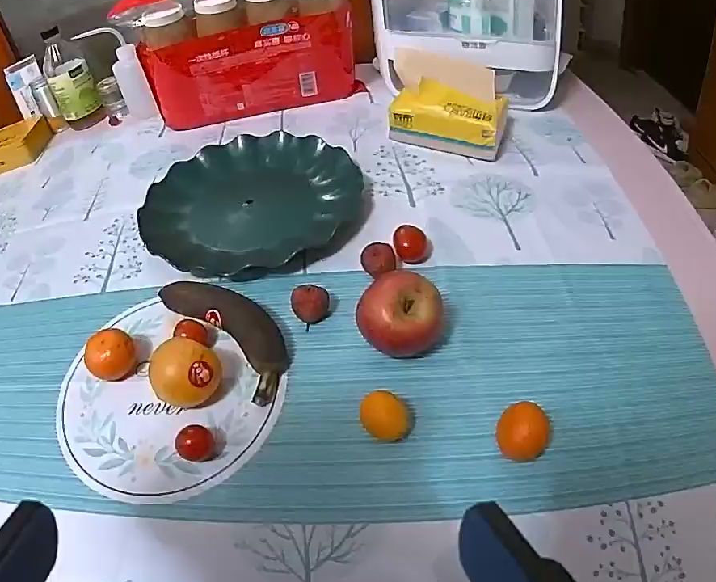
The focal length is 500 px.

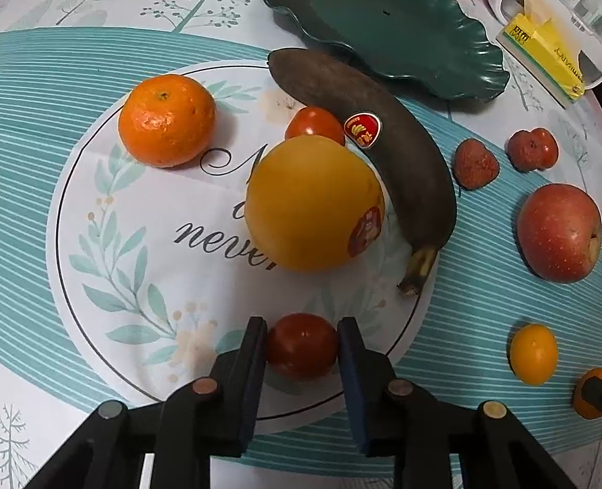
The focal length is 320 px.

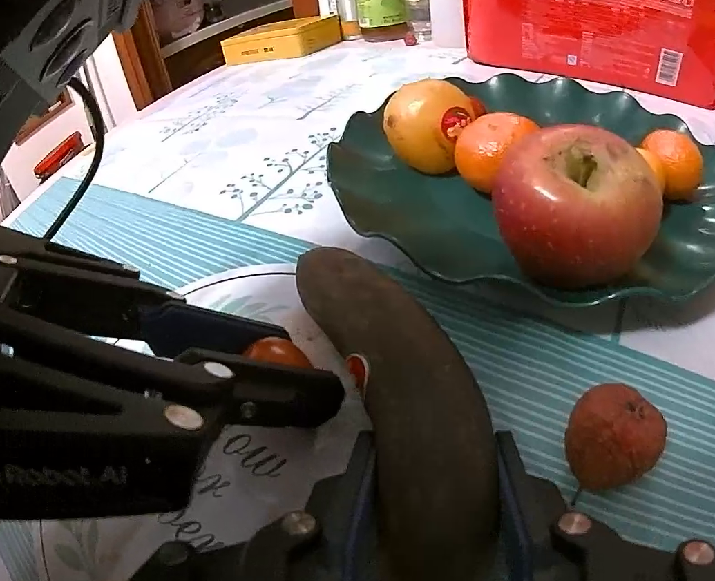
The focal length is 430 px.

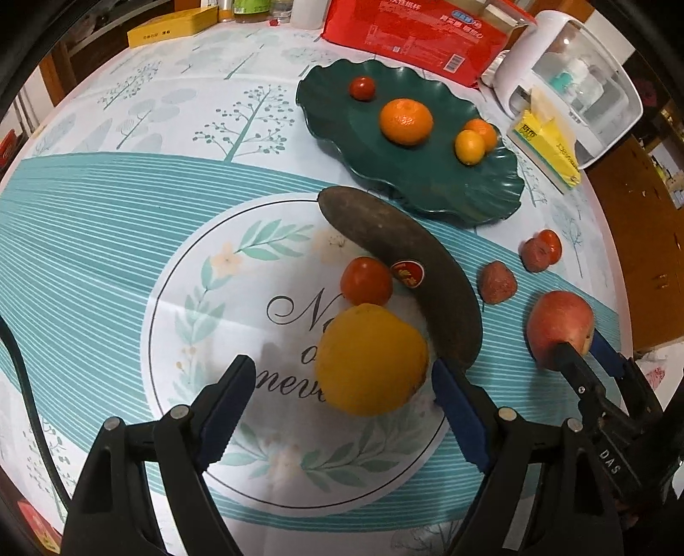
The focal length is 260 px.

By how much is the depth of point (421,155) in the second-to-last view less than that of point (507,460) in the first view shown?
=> 10.8 centimetres
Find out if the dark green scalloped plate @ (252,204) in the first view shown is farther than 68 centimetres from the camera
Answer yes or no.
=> no
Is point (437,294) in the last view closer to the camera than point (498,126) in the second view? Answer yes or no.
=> yes
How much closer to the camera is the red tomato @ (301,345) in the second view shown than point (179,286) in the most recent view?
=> 2.6 centimetres
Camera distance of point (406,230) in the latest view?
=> 14.3 centimetres
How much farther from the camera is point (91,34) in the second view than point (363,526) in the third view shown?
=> 8.0 centimetres
